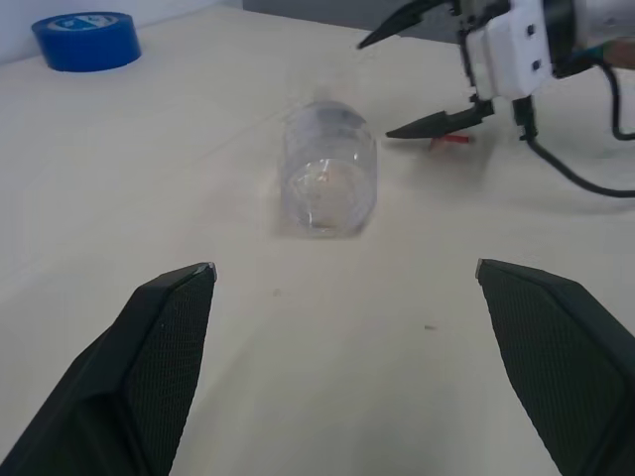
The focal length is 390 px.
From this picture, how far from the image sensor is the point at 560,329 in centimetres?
6.9

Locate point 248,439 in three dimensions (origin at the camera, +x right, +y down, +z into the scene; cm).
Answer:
(-2.7, 7.9, 14.9)

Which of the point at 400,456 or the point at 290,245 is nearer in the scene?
the point at 400,456

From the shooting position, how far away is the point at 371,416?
0.520ft

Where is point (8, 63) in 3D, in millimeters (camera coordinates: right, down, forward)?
(-395, -224, 484)

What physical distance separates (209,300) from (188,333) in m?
0.018

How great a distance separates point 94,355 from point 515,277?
3.31 inches

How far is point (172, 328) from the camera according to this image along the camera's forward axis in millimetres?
73

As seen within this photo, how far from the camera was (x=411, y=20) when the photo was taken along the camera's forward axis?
0.277m

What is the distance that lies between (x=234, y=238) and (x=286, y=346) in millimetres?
89

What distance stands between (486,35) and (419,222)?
4.69 inches

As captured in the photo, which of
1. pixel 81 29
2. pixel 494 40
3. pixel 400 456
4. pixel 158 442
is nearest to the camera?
pixel 158 442

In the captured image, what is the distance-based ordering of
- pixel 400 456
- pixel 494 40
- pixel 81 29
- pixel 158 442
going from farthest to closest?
pixel 81 29 > pixel 494 40 > pixel 400 456 > pixel 158 442

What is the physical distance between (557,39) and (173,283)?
26.5cm

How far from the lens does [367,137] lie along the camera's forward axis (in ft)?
0.933

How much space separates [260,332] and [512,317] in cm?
13.6

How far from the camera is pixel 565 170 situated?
0.944ft

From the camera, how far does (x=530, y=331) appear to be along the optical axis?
0.259 ft

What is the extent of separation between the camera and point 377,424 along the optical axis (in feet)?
0.509

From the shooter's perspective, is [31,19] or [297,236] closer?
[297,236]

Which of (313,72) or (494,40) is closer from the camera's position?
(494,40)

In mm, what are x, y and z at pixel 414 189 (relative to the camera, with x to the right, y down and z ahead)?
(72, -37, 291)

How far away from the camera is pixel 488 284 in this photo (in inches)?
3.88
